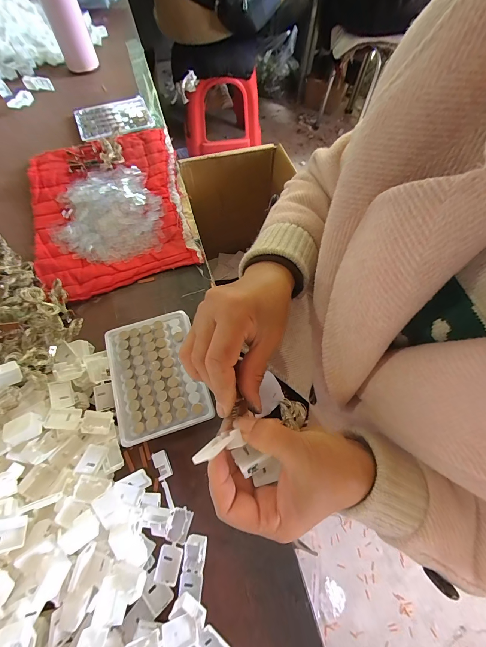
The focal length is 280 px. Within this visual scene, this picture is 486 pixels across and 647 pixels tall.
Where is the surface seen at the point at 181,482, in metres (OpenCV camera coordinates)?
(-0.061, 0.158, 0.279)

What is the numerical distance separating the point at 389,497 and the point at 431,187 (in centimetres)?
20.7

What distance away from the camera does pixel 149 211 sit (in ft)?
1.390

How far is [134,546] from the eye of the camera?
238 millimetres

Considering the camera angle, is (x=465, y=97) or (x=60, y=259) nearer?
(x=465, y=97)

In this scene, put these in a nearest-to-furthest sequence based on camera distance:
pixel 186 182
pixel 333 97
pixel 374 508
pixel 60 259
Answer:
pixel 374 508
pixel 60 259
pixel 186 182
pixel 333 97

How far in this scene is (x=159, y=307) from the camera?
0.363m

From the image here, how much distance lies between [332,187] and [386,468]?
0.896 feet

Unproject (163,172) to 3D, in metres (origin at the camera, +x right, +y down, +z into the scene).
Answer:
(-0.129, -0.245, 0.457)

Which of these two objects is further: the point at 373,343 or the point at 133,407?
the point at 133,407

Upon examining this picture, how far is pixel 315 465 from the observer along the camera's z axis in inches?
7.56

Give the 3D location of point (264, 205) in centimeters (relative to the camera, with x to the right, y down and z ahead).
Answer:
(8.0, -43.9, 104.6)

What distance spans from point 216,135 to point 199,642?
1938 mm

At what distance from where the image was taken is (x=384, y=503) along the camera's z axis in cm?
20.4

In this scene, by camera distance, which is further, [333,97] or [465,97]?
[333,97]

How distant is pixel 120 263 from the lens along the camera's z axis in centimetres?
38.5

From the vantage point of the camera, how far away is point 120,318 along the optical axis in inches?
14.01

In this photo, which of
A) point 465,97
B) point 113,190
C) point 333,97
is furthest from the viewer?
point 333,97

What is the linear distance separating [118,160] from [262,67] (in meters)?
1.870

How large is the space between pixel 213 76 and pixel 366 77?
1.121 metres

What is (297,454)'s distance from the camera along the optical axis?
18.9 cm

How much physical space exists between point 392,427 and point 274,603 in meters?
0.186

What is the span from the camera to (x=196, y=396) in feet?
0.977
